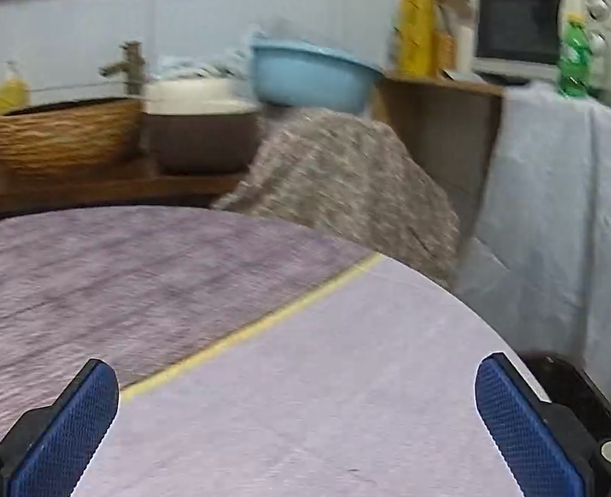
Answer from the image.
Let me check the distance from the surface at (398, 382) to the surface at (420, 257). A rough figure will do. Reply in plain English.
Somewhere around 79 cm.
Roughly how far is the surface at (77, 4) from the surface at (17, 226) in the actual scene? A rough figure will do. Reply in plain English.
About 83 cm apart.
Which one is more in the foreground, the surface at (420, 257) or the surface at (364, 430)? Reply in plain English.
the surface at (364, 430)
The surface at (82, 2) vs the surface at (117, 317): is the first one farther from the camera? Yes or no?
Yes.
Along the viewing direction, how far away is the surface at (17, 226)? A rough figure will do. Reply in plain English.
Depth: 55 cm.
Measure how far the surface at (117, 317) and the surface at (364, 430) are from each other. A rough figure will do. Reply in plain English.
It's about 24 cm.
In this picture, how far from the camera is the surface at (398, 382)? A rough figure will do. Reply in plain English.
About 32 cm.
